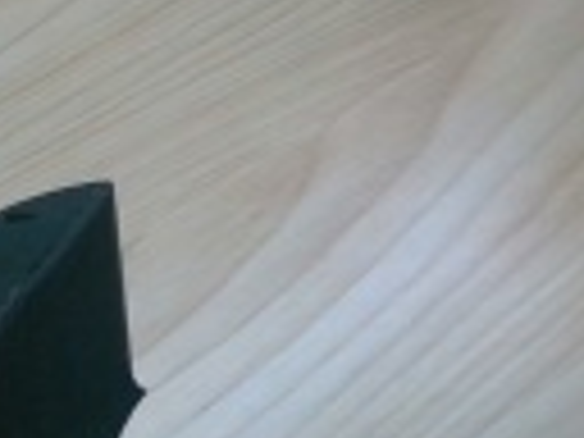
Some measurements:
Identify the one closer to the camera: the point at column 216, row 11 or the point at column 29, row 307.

The point at column 29, row 307.

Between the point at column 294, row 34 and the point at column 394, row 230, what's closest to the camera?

The point at column 394, row 230.

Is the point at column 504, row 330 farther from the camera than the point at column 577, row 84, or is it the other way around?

The point at column 577, row 84.

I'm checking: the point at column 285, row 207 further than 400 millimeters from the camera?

No.

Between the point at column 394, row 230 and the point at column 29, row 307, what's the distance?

142 millimeters.

